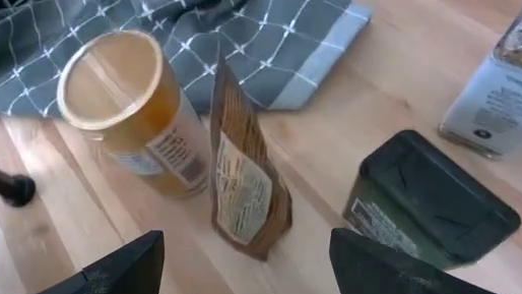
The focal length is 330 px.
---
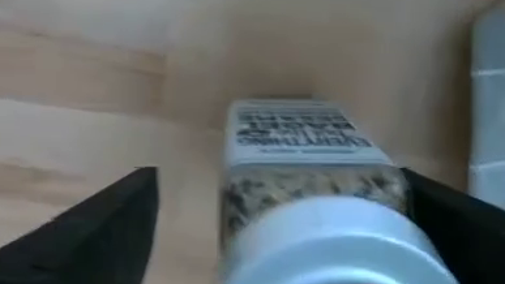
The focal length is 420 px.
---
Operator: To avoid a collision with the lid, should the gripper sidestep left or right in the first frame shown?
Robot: right
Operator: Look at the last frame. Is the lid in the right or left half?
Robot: right
